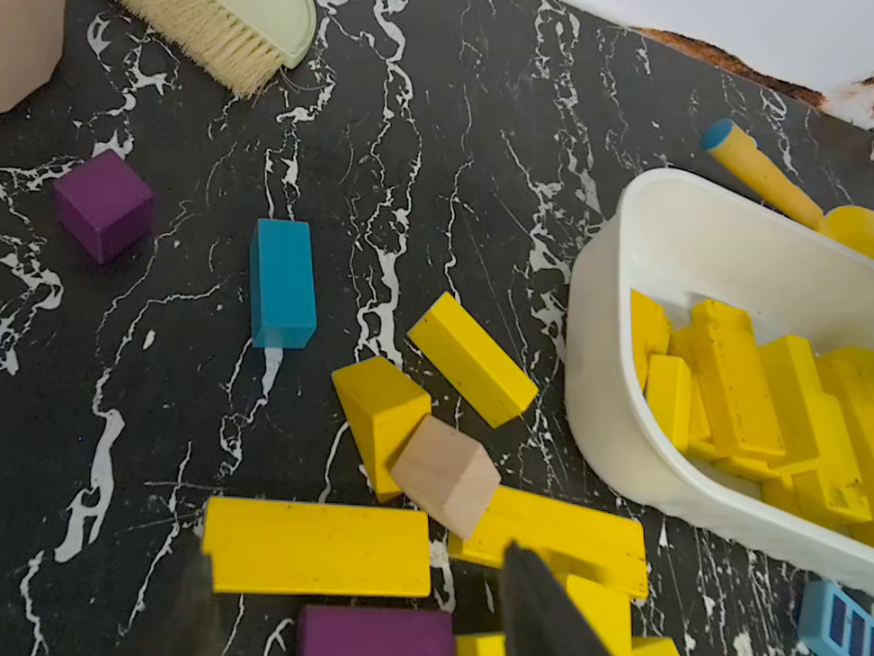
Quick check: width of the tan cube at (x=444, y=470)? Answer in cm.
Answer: Probably around 3.9 centimeters.
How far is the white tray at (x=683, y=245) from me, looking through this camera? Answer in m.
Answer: Its depth is about 0.351 meters.
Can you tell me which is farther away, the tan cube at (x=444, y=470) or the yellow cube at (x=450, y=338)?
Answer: The yellow cube sits farther back.
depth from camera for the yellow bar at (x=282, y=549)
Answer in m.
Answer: That's 0.227 meters.
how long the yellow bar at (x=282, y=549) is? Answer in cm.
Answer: It measures roughly 8.9 centimeters.
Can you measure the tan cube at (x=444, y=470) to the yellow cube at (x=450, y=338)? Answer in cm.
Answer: approx 6.0 centimeters
